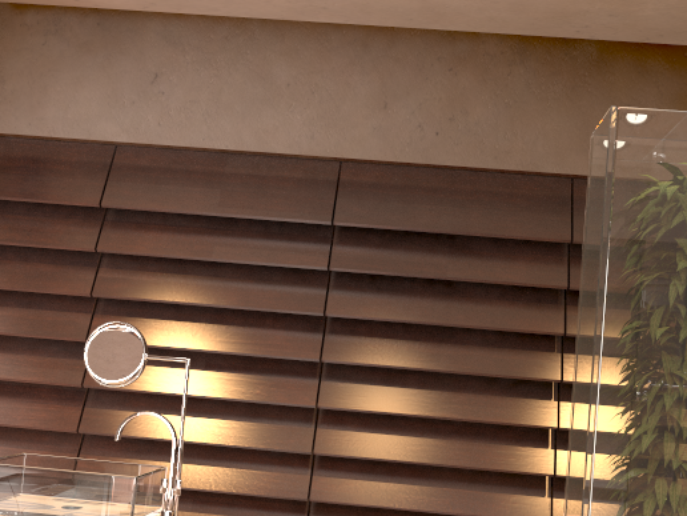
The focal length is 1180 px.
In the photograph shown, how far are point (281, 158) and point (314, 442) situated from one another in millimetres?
1218

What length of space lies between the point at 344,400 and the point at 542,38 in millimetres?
1725

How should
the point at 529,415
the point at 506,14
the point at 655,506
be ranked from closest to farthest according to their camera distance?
1. the point at 655,506
2. the point at 506,14
3. the point at 529,415

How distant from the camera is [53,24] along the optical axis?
5138 mm

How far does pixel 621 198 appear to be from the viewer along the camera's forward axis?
286 centimetres

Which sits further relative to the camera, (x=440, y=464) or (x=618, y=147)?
(x=440, y=464)

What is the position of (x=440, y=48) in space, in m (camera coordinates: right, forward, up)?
(0.41, 5.00, 0.88)

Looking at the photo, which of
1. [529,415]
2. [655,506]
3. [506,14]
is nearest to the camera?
[655,506]

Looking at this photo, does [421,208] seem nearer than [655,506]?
No

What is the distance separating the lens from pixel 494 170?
4966mm

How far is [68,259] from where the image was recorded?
503cm

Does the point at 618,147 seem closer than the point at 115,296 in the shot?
Yes

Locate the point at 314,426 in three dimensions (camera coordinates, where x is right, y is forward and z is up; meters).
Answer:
(-0.12, 4.87, -0.69)

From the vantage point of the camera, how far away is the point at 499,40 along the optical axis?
4988 millimetres

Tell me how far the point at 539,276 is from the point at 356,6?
1312mm

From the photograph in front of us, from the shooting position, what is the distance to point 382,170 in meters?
5.04

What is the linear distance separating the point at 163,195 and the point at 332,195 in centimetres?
71

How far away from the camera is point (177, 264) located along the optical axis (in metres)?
5.01

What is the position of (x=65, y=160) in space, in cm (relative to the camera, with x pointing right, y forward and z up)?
(-120, 510, 42)

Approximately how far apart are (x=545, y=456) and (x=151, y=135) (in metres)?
2.13

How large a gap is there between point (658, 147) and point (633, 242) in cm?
24

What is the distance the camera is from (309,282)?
16.2ft

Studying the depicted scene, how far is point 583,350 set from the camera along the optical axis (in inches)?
118
